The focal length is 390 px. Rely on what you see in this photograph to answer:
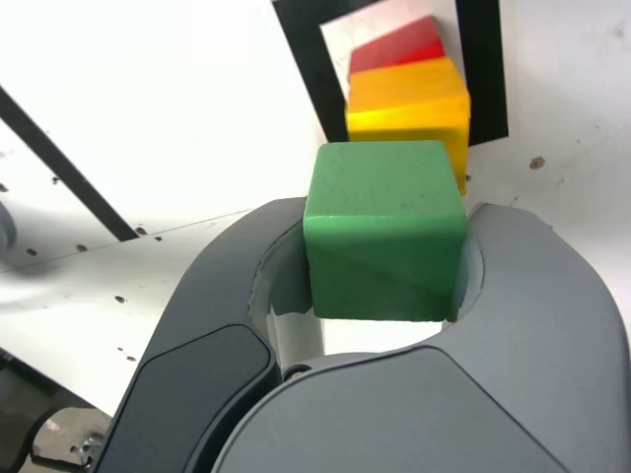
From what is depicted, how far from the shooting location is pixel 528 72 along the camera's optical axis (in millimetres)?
189

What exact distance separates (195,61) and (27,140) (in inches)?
5.38

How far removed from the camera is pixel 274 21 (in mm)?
186

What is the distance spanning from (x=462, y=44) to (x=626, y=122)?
0.326 ft

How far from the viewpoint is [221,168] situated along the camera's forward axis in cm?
24.8

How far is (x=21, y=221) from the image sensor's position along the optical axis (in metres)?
0.304

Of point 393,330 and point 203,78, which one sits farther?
point 393,330

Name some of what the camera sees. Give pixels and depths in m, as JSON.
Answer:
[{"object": "red cube", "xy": [396, 44], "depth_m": 0.169}, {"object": "yellow cube", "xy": [408, 104], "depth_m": 0.127}, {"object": "green cube", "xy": [385, 228], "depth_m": 0.092}]

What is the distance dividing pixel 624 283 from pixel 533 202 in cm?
11.0

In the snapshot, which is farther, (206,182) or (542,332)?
(206,182)

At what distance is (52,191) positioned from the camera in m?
0.279

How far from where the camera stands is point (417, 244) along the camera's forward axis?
93 millimetres

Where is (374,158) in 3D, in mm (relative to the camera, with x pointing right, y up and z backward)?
(18, 23, -112)

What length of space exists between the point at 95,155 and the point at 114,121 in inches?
1.33

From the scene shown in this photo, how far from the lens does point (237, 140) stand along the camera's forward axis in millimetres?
233

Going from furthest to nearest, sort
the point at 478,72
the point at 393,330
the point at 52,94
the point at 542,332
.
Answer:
the point at 393,330 > the point at 52,94 > the point at 478,72 > the point at 542,332

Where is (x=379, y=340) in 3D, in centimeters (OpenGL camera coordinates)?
(6.3, -9.8, -36.3)

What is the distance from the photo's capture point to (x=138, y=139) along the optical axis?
24.0cm
